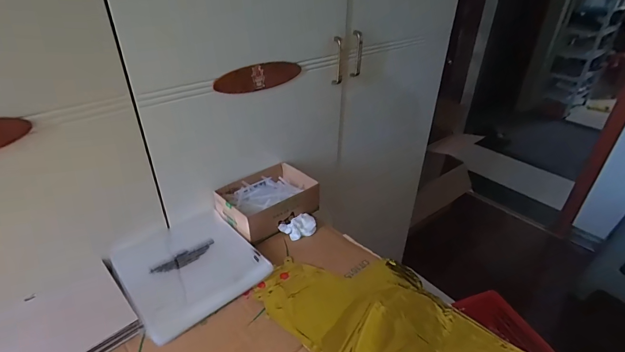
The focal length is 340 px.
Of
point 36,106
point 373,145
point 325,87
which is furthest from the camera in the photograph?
point 373,145

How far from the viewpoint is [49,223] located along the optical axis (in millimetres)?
564

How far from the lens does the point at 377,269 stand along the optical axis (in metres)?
0.605

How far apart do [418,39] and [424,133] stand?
32.4cm

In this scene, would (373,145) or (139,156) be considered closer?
(139,156)

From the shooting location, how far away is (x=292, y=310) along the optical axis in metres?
0.527

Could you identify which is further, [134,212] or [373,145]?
[373,145]

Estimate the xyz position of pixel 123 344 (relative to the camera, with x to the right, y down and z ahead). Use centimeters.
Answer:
(-26.4, 23.6, 47.8)

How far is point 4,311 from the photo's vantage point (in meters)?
0.500

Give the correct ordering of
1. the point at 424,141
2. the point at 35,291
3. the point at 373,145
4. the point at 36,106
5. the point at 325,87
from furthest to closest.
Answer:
1. the point at 373,145
2. the point at 424,141
3. the point at 325,87
4. the point at 36,106
5. the point at 35,291

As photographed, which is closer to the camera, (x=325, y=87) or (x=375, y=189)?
(x=325, y=87)

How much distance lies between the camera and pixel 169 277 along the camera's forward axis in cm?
57.1

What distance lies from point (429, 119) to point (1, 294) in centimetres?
118.4

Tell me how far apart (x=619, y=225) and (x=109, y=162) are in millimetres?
2270

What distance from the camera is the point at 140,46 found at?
67.6cm

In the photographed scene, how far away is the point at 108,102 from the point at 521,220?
218.2 cm

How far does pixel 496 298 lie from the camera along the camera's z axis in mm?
887

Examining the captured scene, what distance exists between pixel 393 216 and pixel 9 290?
118.8 cm

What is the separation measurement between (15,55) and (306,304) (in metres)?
0.648

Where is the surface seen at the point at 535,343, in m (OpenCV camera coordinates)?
(0.523, 0.391, 0.801)

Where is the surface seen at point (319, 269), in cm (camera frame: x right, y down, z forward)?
(1.3, 16.3, 60.1)

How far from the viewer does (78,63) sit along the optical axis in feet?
2.154

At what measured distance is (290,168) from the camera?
77.8 cm
